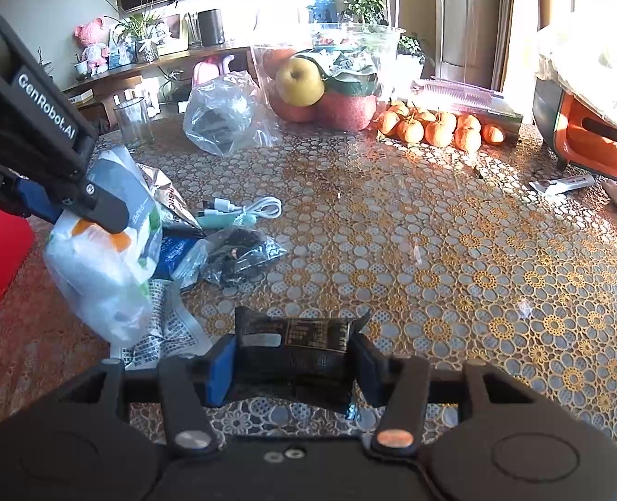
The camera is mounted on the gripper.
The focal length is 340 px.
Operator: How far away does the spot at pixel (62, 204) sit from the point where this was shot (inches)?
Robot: around 5.0 inches
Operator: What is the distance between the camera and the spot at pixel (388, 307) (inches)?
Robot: around 9.1 inches
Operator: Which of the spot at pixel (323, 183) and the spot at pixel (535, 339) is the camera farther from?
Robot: the spot at pixel (323, 183)
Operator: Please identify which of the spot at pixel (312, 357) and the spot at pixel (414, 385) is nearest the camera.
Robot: the spot at pixel (414, 385)
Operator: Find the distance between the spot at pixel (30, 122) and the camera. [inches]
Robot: around 2.8 inches
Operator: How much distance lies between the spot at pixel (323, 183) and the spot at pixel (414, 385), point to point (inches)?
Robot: around 11.9 inches
